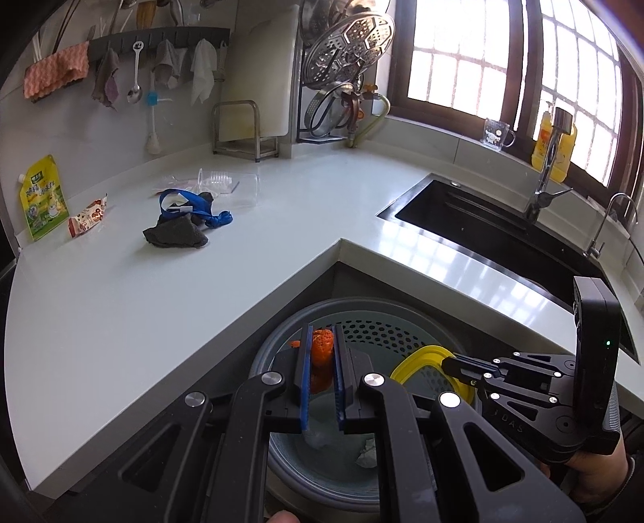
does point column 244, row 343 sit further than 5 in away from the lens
Yes.
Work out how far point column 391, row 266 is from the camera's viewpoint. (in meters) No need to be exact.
0.30 m.
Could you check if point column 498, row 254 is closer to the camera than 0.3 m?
No.
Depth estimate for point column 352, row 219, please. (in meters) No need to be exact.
0.36 m.
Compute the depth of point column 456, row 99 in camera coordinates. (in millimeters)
712 mm.
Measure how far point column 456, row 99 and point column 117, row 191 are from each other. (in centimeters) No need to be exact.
120 cm.
